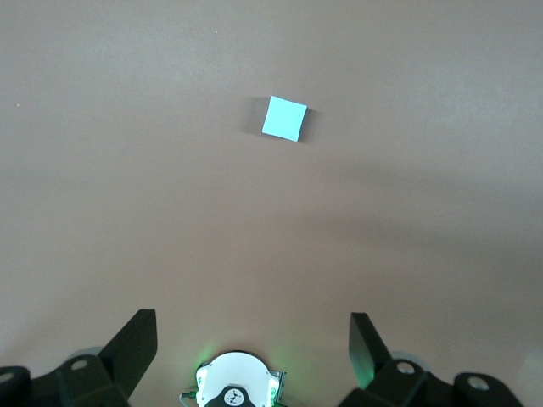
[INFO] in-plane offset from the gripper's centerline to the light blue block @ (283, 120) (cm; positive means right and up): [+2.5, +16.8]
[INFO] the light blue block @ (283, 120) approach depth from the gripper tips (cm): 37.9
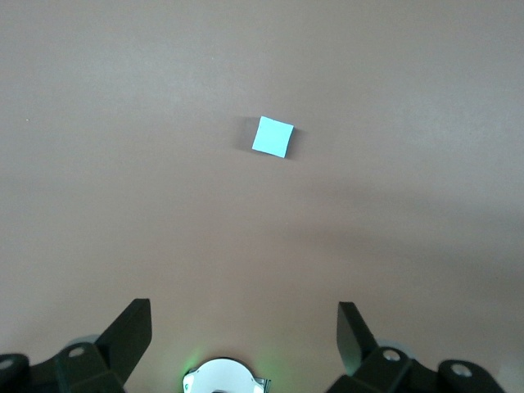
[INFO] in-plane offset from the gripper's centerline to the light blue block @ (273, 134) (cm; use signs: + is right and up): [+2.6, +14.1]
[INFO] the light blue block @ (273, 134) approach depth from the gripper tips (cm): 40.5
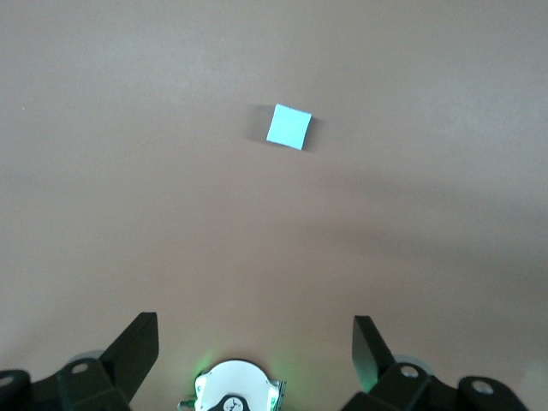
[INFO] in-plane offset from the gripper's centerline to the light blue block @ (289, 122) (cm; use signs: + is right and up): [+3.1, +16.9]
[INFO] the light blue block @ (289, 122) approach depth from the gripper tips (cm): 38.4
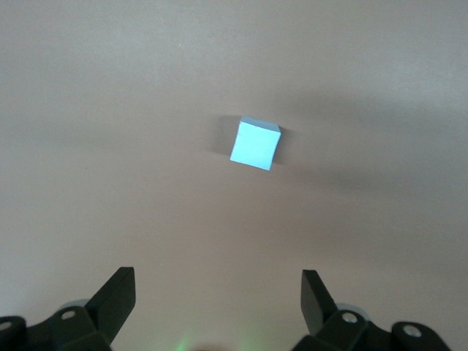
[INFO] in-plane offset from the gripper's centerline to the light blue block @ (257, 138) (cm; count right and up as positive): [+4.0, +9.8]
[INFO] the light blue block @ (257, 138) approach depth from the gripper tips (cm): 24.9
